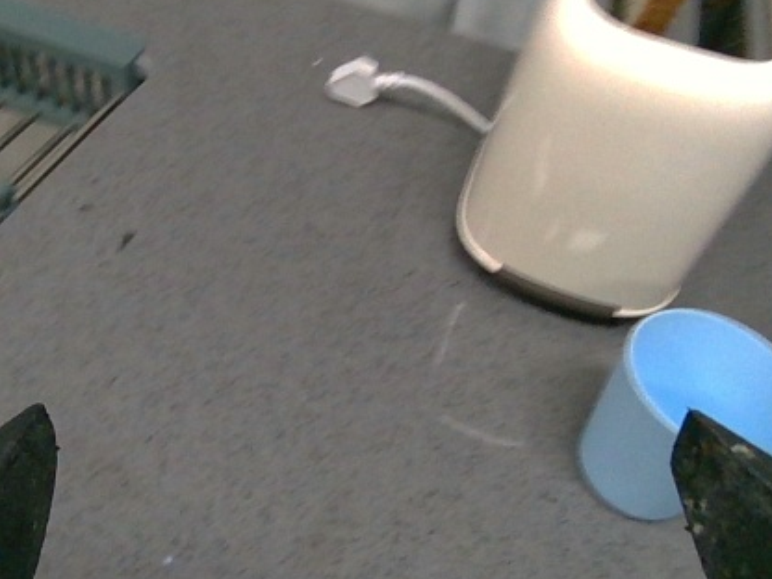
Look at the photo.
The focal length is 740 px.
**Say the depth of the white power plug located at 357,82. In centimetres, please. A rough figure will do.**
56 cm.

